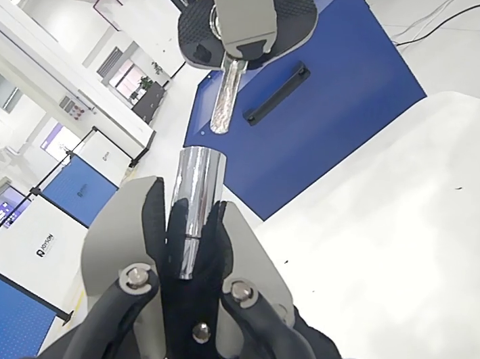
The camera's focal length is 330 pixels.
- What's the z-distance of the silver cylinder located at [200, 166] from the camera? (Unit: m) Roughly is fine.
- approximately 0.13 metres
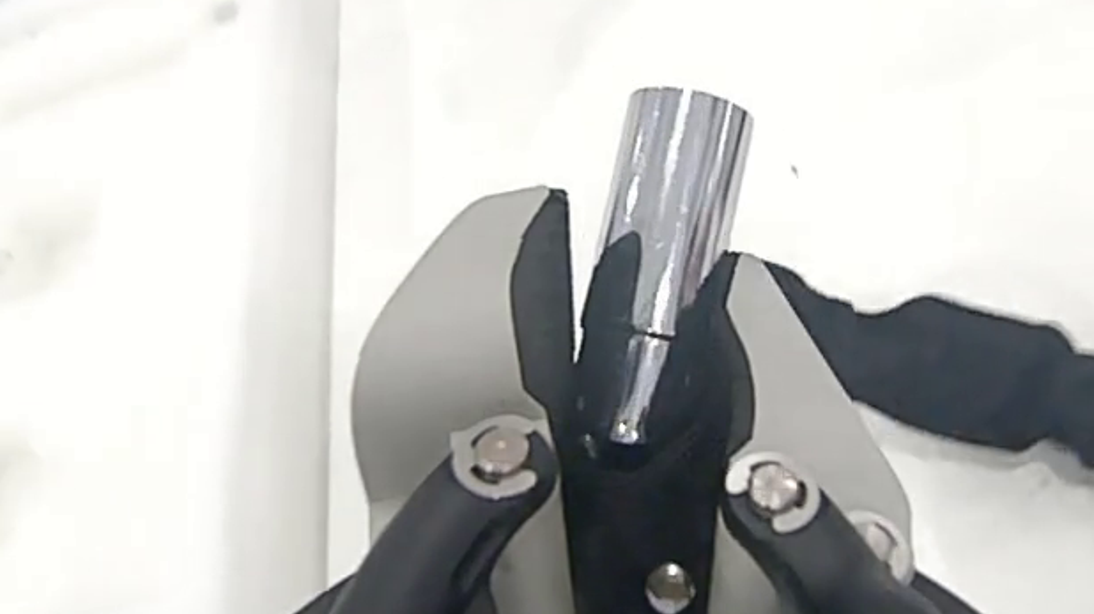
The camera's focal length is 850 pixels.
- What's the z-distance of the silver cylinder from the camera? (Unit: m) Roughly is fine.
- approximately 0.12 metres
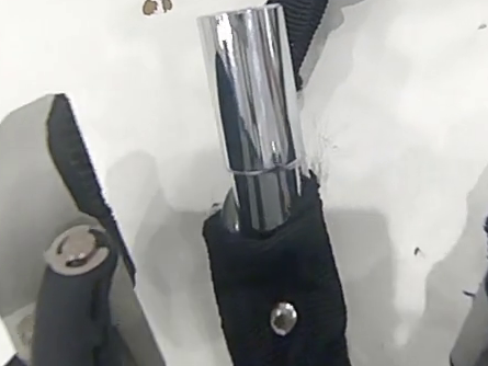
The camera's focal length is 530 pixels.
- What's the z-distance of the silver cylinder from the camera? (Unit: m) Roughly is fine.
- approximately 0.11 metres
